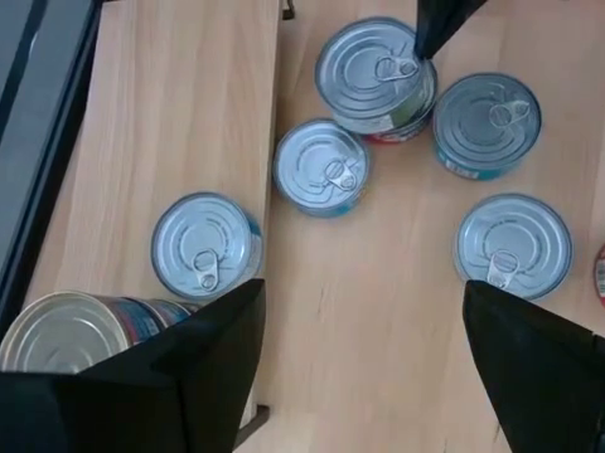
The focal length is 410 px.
How far does the arm still need to advance before the fingertips are even with the silver-lidded can?
A: 20.1 centimeters B: 42.5 centimeters
A
How big is the sideways gap from the hand to the silver-lidded can, and which way?
A: 10.2 centimeters to the left B: 10.2 centimeters to the right
A
